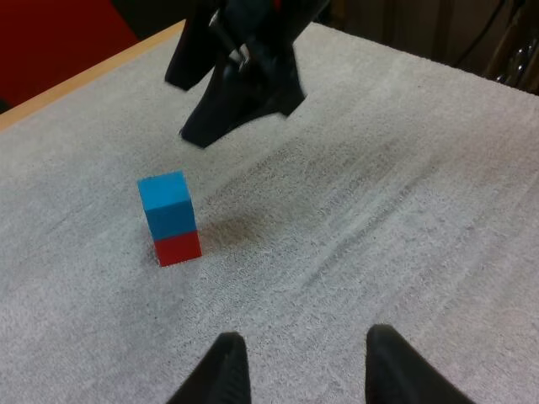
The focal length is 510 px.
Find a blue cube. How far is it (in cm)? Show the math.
Position in the image: (167, 204)
Endpoints: (160, 175), (175, 235)
Apparent size = sqrt((175 - 160)^2 + (235 - 175)^2) = 62 px
True size: about 5.4 cm
Depth = focal length * true size / apparent size = 510 * 5.4 / 62 = 44.4 cm
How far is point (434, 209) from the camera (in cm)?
51.5
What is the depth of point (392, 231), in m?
0.497
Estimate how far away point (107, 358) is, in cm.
41.7
